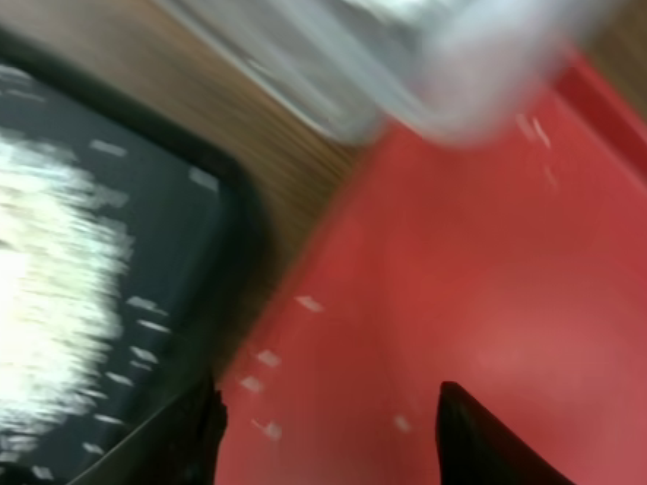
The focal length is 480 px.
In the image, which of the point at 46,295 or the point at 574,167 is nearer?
the point at 46,295

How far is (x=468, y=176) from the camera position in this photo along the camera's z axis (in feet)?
0.81

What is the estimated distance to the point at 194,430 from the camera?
79 millimetres

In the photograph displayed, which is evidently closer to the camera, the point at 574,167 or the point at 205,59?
the point at 205,59

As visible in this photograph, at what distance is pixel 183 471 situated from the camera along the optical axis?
0.07 meters

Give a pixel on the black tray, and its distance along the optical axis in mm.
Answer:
[212,193], 208 mm

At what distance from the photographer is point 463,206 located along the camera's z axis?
24.9 cm

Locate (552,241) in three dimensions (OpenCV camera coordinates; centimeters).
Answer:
(13.2, 0.0, 27.1)

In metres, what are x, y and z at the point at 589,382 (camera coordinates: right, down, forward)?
(0.170, 0.089, 0.299)

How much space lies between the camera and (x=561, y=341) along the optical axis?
0.29m

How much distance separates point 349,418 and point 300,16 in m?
0.20

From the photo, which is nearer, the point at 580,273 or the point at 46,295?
the point at 46,295

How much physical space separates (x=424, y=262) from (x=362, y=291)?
3.6 centimetres

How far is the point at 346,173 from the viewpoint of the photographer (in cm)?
22.8

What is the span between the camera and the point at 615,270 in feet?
0.95

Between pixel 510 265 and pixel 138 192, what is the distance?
0.20 metres

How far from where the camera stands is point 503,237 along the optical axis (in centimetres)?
26.0
